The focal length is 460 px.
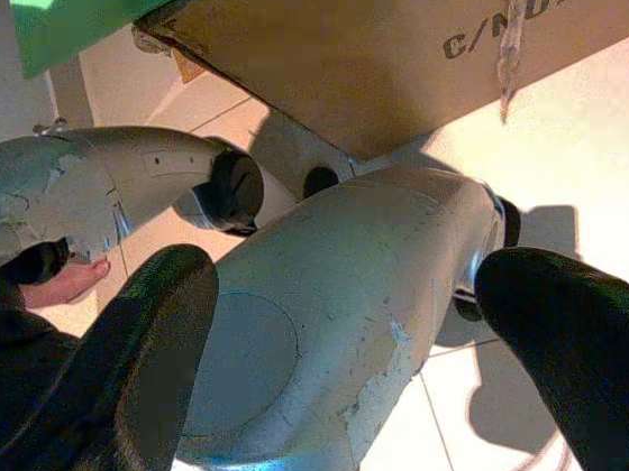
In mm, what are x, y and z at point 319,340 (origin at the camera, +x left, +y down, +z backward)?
(-1, 30, -129)

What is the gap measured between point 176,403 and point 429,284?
0.115m

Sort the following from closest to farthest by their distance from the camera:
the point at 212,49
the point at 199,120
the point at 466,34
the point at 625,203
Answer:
the point at 212,49 < the point at 466,34 < the point at 625,203 < the point at 199,120

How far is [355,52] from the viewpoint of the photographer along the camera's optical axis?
0.400 meters

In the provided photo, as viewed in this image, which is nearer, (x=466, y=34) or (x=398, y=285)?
(x=398, y=285)

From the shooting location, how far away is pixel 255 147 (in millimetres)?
771

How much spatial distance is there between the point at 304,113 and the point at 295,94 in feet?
0.151

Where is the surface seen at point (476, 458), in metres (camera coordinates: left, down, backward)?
(-0.216, 0.298, -0.601)

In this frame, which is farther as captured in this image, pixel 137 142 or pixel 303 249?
pixel 137 142

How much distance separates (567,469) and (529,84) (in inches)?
19.54

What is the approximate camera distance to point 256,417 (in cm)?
11.5

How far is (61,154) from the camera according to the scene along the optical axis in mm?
302

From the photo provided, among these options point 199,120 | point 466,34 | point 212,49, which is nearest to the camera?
point 212,49

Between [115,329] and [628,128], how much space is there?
2.187ft

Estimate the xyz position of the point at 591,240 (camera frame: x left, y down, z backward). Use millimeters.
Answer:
(-350, 7, -570)

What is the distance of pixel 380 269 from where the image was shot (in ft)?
0.506

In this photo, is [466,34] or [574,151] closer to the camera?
[466,34]

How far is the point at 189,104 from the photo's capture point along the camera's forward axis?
0.835 m

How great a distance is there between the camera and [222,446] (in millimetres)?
109

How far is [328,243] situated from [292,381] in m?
0.052

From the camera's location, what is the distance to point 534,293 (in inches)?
3.40

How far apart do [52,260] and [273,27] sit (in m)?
0.224

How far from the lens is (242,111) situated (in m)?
0.789
